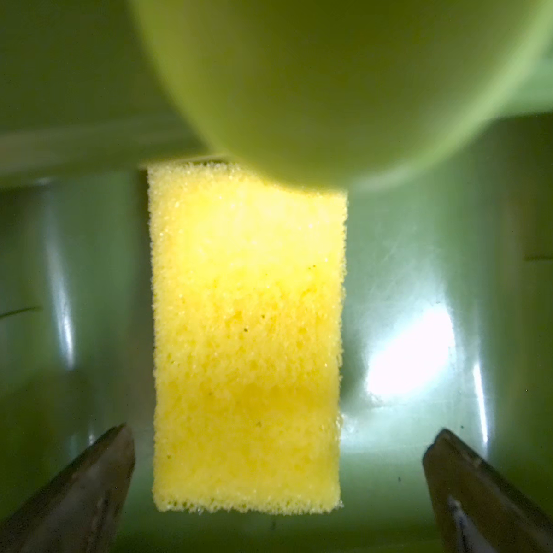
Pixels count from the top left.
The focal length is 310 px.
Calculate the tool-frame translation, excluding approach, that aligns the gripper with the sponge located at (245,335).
It's 1.0 centimetres to the left and 2.3 centimetres up in the gripper's frame.
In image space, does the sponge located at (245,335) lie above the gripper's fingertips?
Yes.
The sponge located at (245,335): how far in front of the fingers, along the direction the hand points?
Close to 2.0 centimetres.
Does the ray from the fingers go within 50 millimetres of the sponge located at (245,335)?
Yes.
